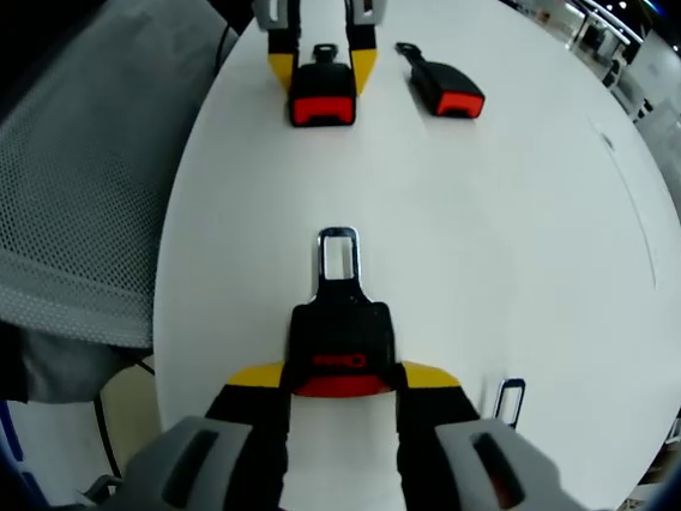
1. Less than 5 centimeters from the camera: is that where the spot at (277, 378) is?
No.
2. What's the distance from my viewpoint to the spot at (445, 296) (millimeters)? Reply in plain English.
Seen from the camera, the spot at (445, 296) lies at a depth of 140 millimeters.
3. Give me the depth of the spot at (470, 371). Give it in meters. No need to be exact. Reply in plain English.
From where the picture was taken, the spot at (470, 371) is about 0.13 meters away.
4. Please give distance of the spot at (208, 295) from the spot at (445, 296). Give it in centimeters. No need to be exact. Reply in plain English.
In the real scene, the spot at (208, 295) and the spot at (445, 296) are separated by 14 centimeters, point to point.
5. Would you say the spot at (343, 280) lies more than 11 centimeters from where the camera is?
Yes.
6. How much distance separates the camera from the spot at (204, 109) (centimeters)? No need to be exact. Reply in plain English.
The distance from the camera to the spot at (204, 109) is 20 centimeters.
